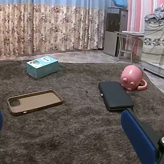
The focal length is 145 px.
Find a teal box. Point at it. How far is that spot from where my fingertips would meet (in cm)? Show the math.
Where the fingertips would meet: pixel (62, 107), depth ≈ 12.9 cm
Teal box: pixel (42, 66), depth ≈ 53.3 cm
Forward = object depth - fingertip depth = 53.3 - 12.9 = 40.4 cm
Right of the fingertips ≈ -6.8 cm
Down from the fingertips ≈ -4.0 cm
Total distance = √(forward² + right² + down²) = √(40.4² + (-6.8)² + (-4.0)²) = 41.2 cm
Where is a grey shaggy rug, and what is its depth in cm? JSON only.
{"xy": [60, 143], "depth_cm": 25.4}
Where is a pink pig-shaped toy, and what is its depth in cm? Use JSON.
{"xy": [131, 77], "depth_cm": 44.9}
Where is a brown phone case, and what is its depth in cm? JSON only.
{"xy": [35, 101], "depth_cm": 39.5}
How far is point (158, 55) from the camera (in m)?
1.792
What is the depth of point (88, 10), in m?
2.809
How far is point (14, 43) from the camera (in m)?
2.428
